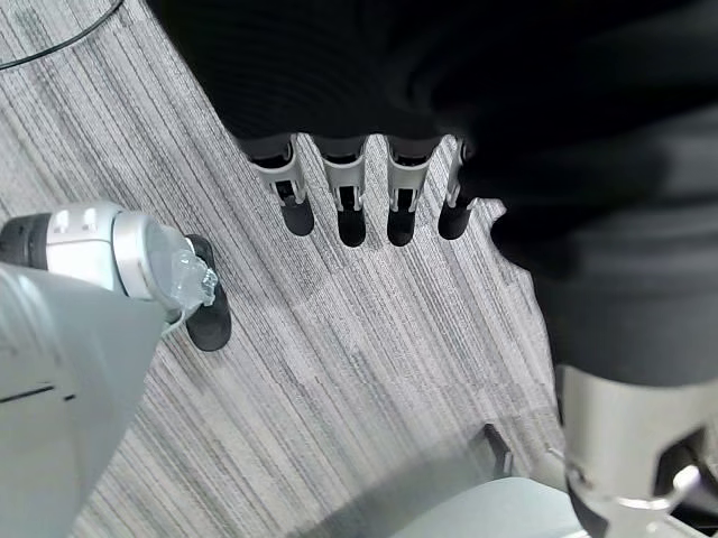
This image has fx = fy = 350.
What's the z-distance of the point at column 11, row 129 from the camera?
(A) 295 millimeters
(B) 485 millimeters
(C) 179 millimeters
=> B
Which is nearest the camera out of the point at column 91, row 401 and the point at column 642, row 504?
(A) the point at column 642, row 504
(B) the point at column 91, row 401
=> A
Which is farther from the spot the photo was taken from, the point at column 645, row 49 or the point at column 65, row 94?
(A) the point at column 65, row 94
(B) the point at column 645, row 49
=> A
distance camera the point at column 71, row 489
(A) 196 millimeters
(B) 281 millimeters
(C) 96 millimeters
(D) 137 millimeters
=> D
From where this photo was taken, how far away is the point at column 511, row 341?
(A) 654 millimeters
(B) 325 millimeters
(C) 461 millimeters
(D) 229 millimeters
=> A
